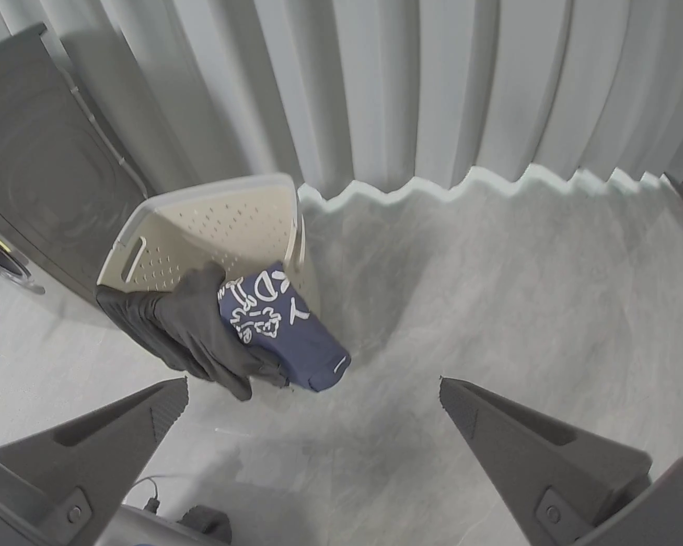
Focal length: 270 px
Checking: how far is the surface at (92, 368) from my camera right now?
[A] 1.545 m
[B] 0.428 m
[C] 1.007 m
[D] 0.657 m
D
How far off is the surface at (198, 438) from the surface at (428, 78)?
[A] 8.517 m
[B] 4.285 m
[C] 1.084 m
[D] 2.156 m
C
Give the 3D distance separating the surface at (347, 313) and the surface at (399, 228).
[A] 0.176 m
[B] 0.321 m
B
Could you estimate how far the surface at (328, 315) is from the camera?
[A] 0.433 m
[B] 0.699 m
B
